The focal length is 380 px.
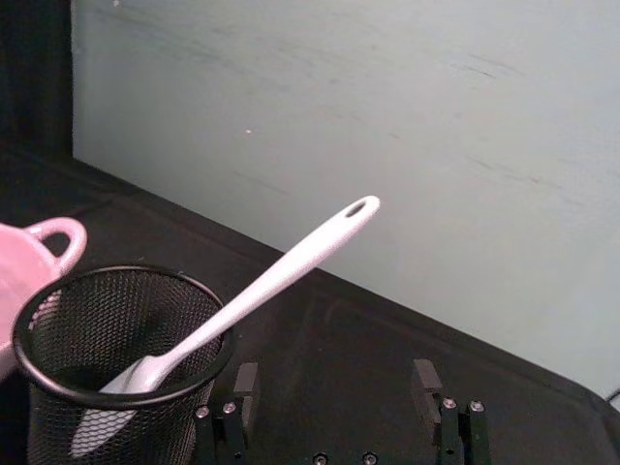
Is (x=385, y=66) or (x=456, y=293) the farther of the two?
(x=456, y=293)

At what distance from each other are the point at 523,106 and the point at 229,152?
1.751 feet

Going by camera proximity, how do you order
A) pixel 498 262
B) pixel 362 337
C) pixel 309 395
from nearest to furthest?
pixel 309 395 → pixel 362 337 → pixel 498 262

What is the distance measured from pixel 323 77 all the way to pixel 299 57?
2.14 inches

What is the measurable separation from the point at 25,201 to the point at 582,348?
0.91 meters

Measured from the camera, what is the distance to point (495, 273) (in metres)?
0.71

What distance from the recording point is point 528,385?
1.240ft

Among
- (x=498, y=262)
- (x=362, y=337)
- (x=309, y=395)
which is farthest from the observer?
(x=498, y=262)

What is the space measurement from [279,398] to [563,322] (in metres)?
0.65

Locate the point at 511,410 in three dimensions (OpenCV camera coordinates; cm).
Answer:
(18.3, 16.2, 34.4)

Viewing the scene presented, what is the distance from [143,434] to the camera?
0.498 ft

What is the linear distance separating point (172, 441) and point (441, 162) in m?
0.61

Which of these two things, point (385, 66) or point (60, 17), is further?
point (60, 17)

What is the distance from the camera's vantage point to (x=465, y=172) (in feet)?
2.16

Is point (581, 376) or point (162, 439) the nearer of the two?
point (162, 439)

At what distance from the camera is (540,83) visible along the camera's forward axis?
57.9 centimetres

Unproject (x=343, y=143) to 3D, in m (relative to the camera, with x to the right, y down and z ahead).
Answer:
(0.062, -0.164, 0.700)

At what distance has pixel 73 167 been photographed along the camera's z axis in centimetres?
47.3

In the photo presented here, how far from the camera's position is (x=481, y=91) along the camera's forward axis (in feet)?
1.99

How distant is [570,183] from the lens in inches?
24.31

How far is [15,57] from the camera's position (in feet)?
2.43

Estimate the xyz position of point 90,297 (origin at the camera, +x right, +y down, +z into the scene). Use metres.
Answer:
(-0.112, 0.033, 0.194)

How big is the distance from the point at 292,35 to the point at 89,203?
0.45 meters
